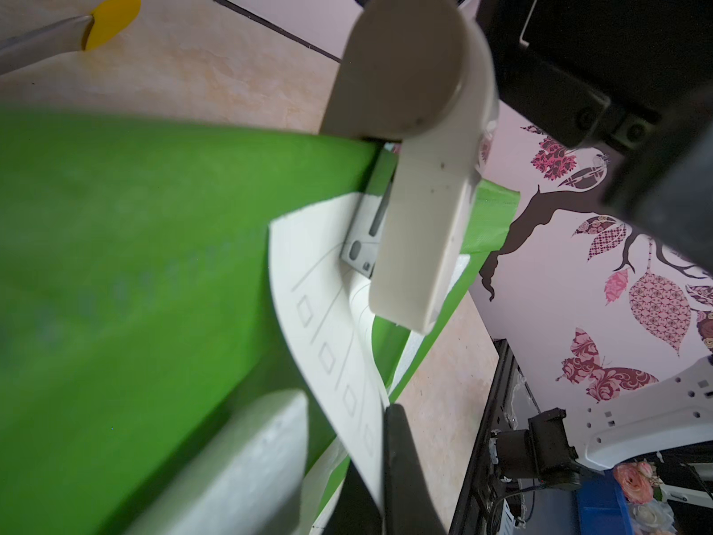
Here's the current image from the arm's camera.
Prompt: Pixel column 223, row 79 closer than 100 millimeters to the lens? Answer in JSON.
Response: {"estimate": false}

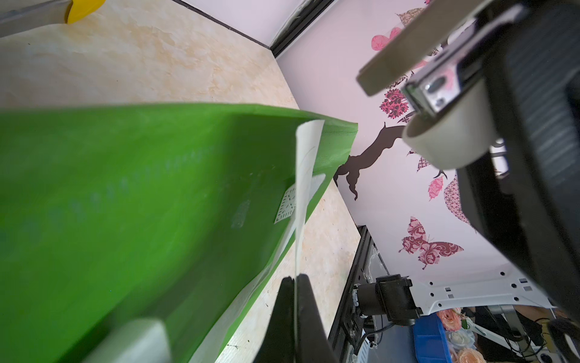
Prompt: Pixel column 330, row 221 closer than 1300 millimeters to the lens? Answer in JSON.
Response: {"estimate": true}

